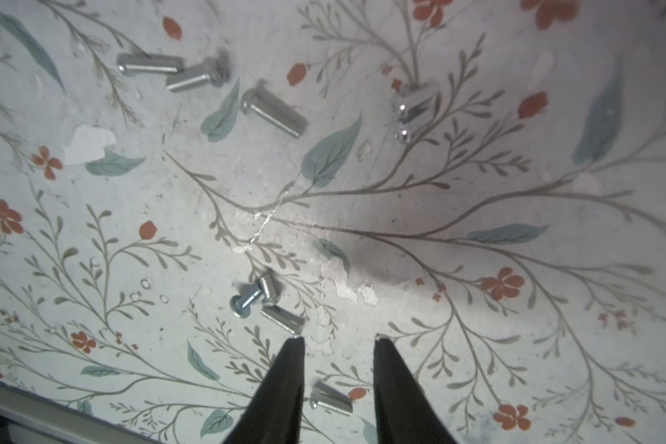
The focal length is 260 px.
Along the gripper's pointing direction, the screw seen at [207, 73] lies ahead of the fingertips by 46 millimeters.
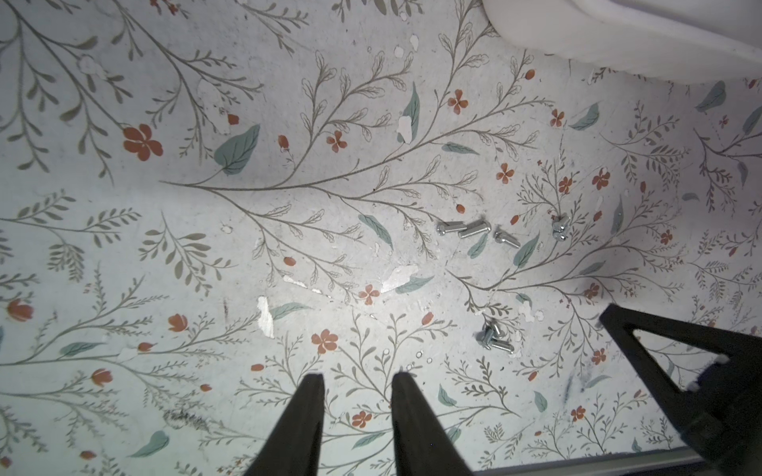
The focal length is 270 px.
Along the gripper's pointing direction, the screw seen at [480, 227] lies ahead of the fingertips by 118 millimeters.
